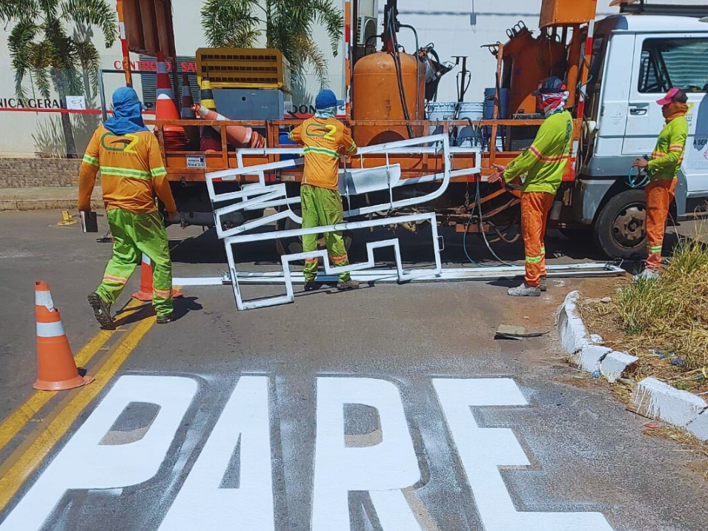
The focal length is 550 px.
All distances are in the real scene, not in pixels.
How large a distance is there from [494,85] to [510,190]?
6.00m

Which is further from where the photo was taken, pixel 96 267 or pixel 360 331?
pixel 96 267

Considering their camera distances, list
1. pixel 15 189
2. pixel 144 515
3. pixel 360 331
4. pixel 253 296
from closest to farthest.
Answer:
pixel 144 515, pixel 360 331, pixel 253 296, pixel 15 189

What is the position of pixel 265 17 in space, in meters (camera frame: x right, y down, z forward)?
(-1.99, -5.59, 12.23)

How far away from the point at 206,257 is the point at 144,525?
193 inches

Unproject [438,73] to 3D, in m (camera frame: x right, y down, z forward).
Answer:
(1.14, -2.58, 7.32)

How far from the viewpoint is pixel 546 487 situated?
9.11 ft

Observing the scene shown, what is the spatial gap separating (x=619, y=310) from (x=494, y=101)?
3.30 metres

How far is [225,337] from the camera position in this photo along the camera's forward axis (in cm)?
460

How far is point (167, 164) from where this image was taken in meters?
6.20

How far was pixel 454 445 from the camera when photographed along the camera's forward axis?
10.3ft

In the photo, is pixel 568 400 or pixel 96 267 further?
pixel 96 267

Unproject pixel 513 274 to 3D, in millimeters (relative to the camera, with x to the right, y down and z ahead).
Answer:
(1775, 102, 6089)

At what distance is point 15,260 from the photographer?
6868 mm

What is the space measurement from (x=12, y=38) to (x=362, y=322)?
11882 millimetres

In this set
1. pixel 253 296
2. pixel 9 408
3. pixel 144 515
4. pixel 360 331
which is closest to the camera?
pixel 144 515

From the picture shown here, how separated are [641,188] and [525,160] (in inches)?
75.3

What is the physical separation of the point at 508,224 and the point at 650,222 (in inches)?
59.3

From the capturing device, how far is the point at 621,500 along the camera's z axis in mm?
2680

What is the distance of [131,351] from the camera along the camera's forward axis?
4310 mm

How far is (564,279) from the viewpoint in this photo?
6.10 metres

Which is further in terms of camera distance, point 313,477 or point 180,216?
point 180,216

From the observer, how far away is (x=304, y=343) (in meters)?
4.48
